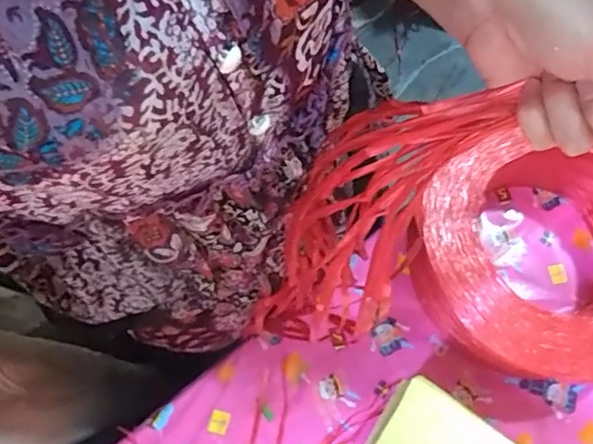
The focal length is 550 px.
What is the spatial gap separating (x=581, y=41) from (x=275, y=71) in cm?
14.5

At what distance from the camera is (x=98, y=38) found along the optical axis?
202mm

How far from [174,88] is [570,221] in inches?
20.71

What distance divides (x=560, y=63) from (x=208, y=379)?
465 mm

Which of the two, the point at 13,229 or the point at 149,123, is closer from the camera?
the point at 149,123

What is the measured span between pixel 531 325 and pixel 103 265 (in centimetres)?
34.3

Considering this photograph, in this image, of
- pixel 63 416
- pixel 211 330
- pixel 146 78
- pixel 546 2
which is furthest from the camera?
pixel 63 416

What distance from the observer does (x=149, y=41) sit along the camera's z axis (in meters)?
0.21

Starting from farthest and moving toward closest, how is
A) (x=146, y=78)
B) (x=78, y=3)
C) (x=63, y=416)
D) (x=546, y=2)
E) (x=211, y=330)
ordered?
(x=63, y=416) → (x=211, y=330) → (x=546, y=2) → (x=146, y=78) → (x=78, y=3)

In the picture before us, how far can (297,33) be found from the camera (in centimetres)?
25.8

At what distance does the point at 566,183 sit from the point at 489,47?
0.36 meters

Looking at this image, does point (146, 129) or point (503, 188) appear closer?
point (146, 129)

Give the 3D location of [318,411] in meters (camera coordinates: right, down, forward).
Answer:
(0.025, 0.189, 0.568)

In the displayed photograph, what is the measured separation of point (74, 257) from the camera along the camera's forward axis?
35.8 cm

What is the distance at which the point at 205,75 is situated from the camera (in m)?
0.24

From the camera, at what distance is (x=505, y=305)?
47.0cm

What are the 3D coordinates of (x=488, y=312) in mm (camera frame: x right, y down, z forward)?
(169, 79, 471)

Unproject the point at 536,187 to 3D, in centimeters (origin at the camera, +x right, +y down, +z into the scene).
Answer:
(27.8, -4.1, 61.0)

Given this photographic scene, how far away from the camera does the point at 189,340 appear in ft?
1.71

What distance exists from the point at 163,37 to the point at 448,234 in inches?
13.72

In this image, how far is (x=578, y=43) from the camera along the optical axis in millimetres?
239

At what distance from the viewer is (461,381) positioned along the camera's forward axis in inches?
22.41

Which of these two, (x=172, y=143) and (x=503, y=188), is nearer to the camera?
(x=172, y=143)
